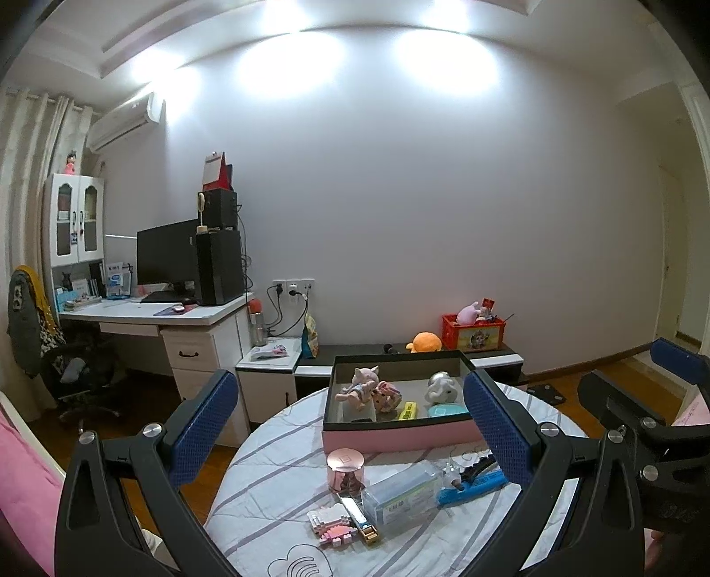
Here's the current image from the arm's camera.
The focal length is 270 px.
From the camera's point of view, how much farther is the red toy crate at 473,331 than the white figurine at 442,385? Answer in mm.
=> 880
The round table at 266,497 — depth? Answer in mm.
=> 254
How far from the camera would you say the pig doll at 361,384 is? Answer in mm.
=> 389
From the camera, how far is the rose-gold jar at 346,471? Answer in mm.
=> 263
